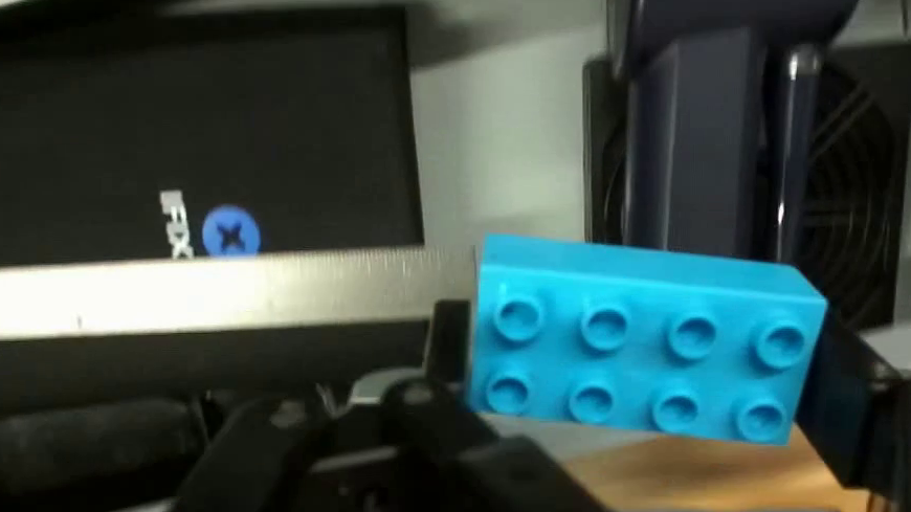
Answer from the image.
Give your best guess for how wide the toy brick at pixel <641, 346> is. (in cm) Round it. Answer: 4 centimetres
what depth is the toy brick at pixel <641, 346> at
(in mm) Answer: 145 millimetres
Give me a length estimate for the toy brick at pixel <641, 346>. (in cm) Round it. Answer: 7 centimetres
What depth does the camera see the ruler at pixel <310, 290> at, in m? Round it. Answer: 0.28 metres
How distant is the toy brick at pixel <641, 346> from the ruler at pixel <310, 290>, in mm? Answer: 168 millimetres
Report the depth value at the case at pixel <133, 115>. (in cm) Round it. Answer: 27 centimetres
